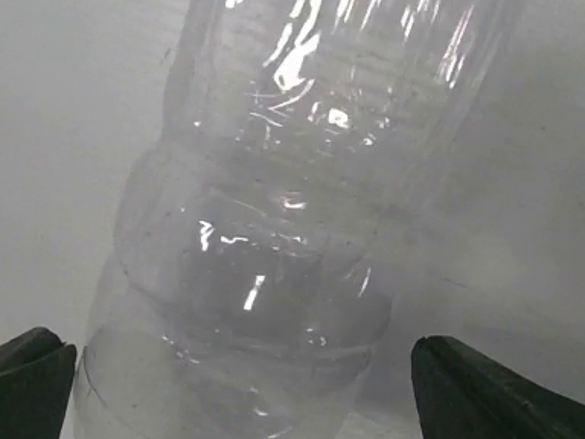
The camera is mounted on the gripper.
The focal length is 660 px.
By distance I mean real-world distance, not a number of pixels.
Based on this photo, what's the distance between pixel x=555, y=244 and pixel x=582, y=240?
I'd say 0.006 m.
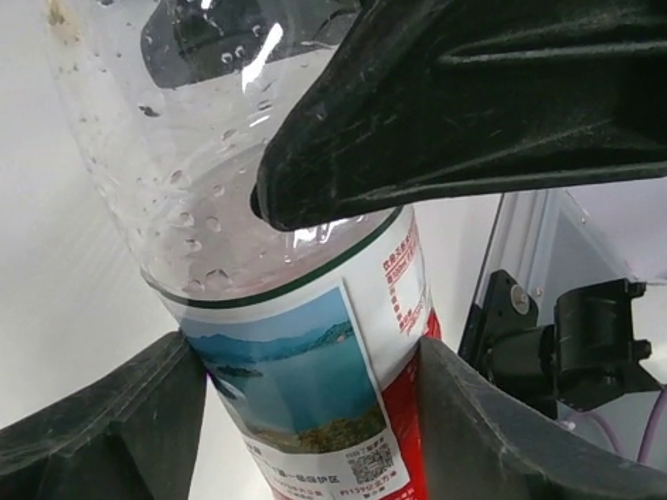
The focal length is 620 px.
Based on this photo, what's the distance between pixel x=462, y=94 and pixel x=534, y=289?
I'd say 0.579 m.
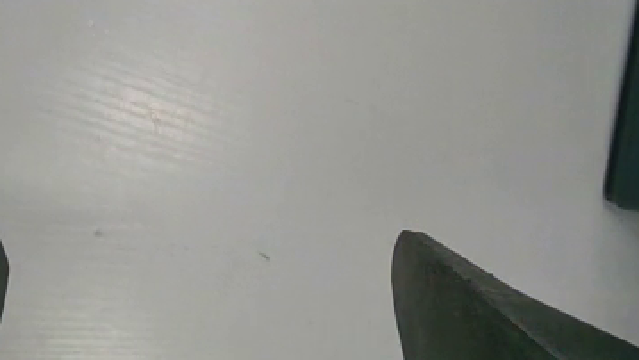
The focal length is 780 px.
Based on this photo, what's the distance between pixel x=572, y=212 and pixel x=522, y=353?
I'd say 0.524 m.
